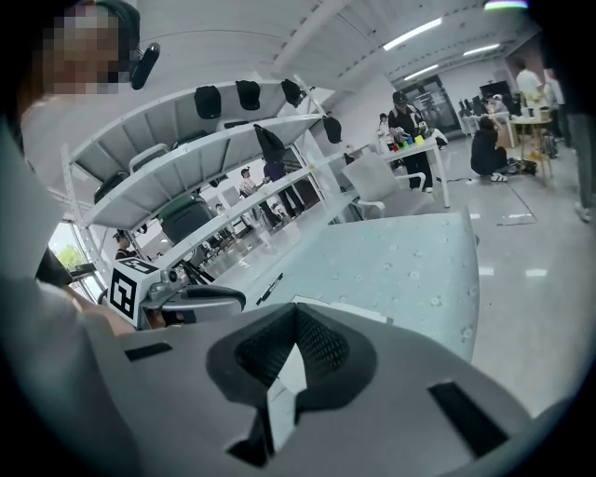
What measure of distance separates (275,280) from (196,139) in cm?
102.0

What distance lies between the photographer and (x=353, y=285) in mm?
362

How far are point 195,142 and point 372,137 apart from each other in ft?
15.56

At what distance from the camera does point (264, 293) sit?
0.55m

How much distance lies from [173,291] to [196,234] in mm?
517

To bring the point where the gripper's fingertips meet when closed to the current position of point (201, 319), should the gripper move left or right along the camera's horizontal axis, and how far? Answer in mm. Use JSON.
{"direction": "left", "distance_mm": 114}

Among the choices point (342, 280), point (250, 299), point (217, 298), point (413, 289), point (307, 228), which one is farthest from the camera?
point (307, 228)

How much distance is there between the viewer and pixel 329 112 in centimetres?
364.9

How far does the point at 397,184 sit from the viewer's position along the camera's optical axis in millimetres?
1156

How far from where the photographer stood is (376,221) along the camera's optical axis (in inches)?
22.22

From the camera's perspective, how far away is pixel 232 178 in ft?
15.92

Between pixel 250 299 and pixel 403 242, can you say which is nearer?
pixel 403 242

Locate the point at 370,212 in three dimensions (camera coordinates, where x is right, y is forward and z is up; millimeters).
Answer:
(648, 1190, 202)

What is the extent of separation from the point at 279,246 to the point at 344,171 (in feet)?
2.80

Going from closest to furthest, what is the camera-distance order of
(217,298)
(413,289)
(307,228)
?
1. (217,298)
2. (413,289)
3. (307,228)

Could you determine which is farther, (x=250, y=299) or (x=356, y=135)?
(x=356, y=135)

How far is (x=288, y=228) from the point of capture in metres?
1.36

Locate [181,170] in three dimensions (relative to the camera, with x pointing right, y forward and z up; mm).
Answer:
(-750, 692, 415)

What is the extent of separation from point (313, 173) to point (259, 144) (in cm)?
87.4

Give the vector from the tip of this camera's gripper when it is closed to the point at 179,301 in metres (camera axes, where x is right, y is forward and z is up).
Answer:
(-0.148, 0.033, -0.033)

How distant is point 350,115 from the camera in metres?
3.43

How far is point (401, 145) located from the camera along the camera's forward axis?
4.565ft

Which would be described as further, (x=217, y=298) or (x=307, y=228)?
(x=307, y=228)

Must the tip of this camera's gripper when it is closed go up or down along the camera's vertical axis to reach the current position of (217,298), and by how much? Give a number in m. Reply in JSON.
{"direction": "down", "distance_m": 0.031}

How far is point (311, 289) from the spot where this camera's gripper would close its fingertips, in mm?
361

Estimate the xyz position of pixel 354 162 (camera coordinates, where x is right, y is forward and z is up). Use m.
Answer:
(0.513, 1.167, 0.671)

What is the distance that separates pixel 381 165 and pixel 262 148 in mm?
1087
